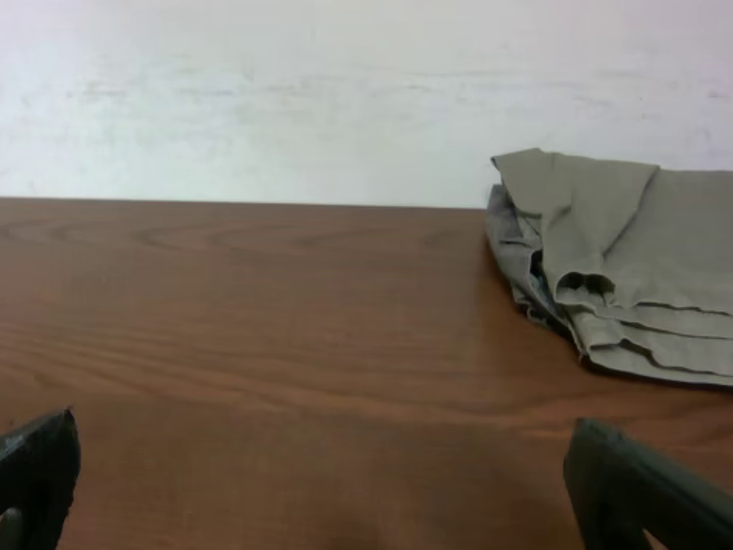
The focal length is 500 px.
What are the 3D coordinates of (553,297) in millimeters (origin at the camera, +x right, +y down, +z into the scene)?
(130, 16, 359)

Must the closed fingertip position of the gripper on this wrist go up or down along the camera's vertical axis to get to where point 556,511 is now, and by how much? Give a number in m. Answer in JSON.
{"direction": "down", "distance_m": 0.092}

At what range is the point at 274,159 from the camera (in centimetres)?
61.5

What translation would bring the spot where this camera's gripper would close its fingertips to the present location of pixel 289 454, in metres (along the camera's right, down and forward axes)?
(-0.039, 0.076, 0.207)

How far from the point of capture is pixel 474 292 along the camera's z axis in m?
0.46

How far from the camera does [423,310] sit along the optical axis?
1.427 ft

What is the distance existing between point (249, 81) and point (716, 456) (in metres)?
0.54

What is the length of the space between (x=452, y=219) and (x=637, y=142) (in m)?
0.21

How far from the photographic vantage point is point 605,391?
0.35 metres

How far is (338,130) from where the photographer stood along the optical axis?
58.7cm

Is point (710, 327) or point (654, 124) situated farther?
point (654, 124)

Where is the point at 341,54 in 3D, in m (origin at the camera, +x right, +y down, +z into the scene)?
(-0.029, -0.244, 0.544)

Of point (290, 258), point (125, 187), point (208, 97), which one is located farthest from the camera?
point (125, 187)

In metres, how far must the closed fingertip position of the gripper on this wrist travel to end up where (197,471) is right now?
0.23

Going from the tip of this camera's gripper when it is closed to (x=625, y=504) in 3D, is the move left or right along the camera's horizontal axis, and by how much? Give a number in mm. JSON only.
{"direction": "right", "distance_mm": 50}

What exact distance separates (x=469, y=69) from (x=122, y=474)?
49.5 cm

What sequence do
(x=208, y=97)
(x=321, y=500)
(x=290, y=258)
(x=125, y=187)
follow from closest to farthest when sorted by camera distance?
(x=321, y=500), (x=290, y=258), (x=208, y=97), (x=125, y=187)

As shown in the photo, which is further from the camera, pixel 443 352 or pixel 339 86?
pixel 339 86

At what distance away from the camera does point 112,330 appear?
1.334 ft

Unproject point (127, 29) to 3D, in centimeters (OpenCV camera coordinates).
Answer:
(-27.9, -28.7, 55.1)

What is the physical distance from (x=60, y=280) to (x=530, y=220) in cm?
45.6

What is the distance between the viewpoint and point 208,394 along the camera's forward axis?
34.4 centimetres

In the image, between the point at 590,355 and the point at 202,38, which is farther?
the point at 202,38

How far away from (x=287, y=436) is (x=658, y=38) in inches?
20.13

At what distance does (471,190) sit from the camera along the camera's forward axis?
60.9 centimetres

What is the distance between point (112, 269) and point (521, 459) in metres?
0.42

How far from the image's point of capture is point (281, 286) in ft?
1.54
